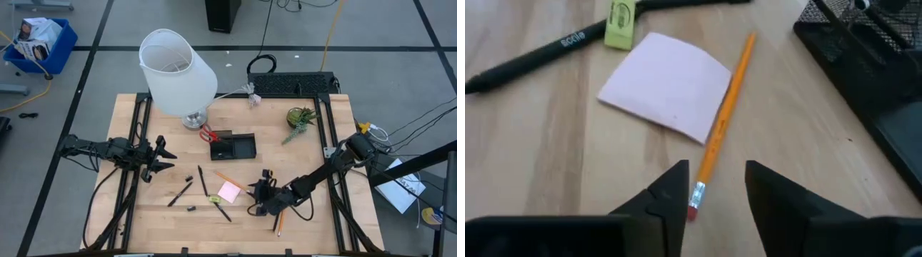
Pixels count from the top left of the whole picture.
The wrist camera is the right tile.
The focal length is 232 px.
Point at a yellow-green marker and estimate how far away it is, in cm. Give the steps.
Pixel: (620, 17)
Opposite edges: (607, 23), (633, 25)
Size in pixels = sqrt((633 - 607)^2 + (25 - 23)^2) = 26 px
True size ≈ 2.0 cm
Depth = focal length * true size / size in pixels = 232 * 2.0 / 26 = 17.8 cm
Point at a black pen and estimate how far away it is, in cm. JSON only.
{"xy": [532, 53], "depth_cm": 15.2}
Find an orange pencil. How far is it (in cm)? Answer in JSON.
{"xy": [726, 100], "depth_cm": 16.4}
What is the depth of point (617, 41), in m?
0.174
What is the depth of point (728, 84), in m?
0.174
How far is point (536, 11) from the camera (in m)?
0.186
